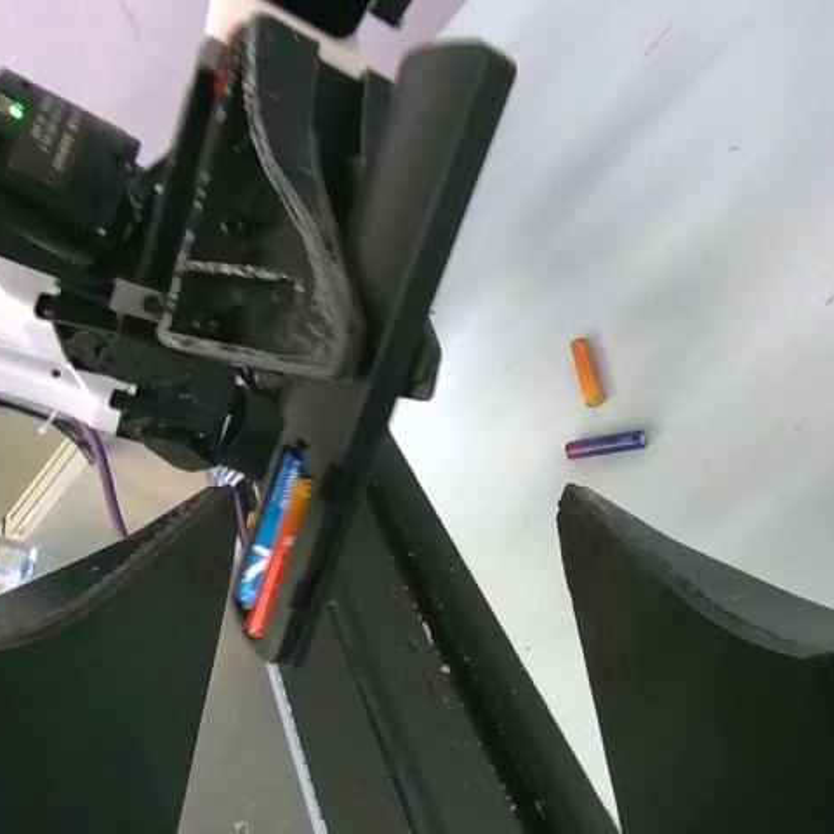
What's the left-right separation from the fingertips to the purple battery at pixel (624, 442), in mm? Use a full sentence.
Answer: Compared with the fingertips, the purple battery at pixel (624, 442) sits off to the side by 118 mm right.
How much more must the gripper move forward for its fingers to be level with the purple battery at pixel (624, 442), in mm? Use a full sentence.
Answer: Along the tool axis, the purple battery at pixel (624, 442) sits beyond the tool tip by 135 mm.
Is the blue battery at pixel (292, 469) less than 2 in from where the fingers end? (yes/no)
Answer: Yes
